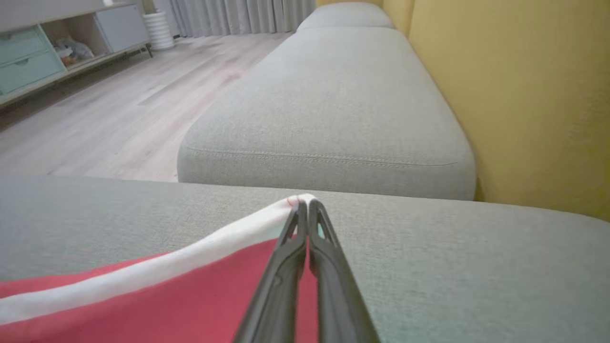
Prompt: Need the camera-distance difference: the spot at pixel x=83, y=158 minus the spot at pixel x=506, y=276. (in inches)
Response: 34.8 in

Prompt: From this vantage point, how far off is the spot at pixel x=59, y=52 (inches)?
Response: 68.0 in

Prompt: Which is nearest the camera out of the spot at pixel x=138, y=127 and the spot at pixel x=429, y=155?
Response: the spot at pixel x=429, y=155

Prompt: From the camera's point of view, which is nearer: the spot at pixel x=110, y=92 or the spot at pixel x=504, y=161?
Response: the spot at pixel x=504, y=161

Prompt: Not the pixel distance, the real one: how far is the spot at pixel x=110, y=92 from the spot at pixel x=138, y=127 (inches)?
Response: 32.5 in

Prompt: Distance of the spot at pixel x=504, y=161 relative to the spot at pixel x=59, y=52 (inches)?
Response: 111.7 in

